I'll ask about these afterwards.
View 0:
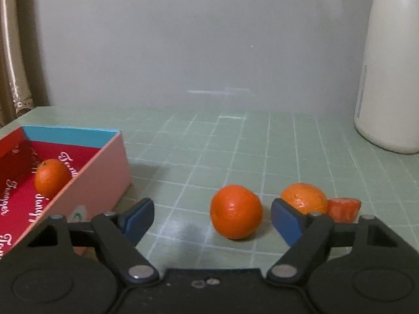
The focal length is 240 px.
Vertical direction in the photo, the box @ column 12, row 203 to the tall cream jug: up.
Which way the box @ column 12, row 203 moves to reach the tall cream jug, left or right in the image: right.
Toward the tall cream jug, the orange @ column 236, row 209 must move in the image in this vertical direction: up.
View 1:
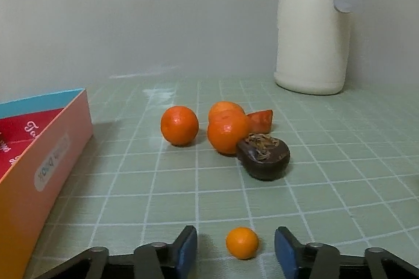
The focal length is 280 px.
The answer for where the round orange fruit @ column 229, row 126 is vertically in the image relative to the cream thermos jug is down.
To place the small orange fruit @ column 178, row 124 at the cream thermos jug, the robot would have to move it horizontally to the right in the image.
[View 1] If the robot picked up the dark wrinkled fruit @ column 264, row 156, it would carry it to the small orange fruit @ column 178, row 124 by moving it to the left in the frame.
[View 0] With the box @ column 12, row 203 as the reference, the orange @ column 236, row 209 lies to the right in the picture.
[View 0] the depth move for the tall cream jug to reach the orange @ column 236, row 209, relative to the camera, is closer
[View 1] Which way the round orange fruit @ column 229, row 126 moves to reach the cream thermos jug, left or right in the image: right.
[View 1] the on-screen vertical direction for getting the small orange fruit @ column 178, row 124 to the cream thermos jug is up
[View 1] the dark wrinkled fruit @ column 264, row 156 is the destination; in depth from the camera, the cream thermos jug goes closer
